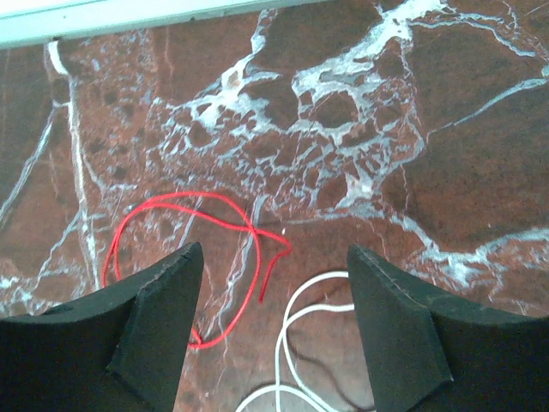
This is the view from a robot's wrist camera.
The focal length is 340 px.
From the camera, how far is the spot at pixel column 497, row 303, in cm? Roughly 16.3 cm from the viewpoint.
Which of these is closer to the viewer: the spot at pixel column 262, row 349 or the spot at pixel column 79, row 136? I'd say the spot at pixel column 262, row 349.
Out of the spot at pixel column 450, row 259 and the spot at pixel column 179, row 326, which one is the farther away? The spot at pixel column 450, row 259 is more distant.
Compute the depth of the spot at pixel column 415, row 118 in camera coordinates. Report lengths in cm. Maybe 17.5 cm.
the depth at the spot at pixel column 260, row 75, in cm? The camera is 19.8 cm from the spot at pixel column 260, row 75.
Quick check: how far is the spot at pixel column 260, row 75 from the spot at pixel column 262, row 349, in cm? About 16.0 cm apart.
